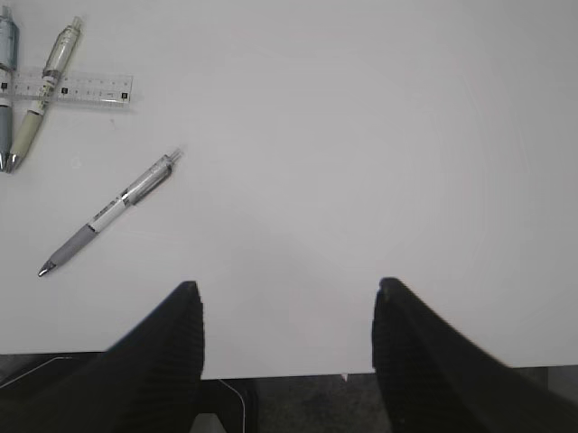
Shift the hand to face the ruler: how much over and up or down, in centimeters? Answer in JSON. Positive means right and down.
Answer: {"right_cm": -17.3, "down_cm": -0.2}
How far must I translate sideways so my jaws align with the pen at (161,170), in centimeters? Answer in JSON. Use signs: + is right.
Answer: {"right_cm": -10.1}
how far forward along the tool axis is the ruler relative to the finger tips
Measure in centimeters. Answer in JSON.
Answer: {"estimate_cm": 29.5}
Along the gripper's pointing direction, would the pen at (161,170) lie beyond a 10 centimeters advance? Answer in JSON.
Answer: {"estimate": true}
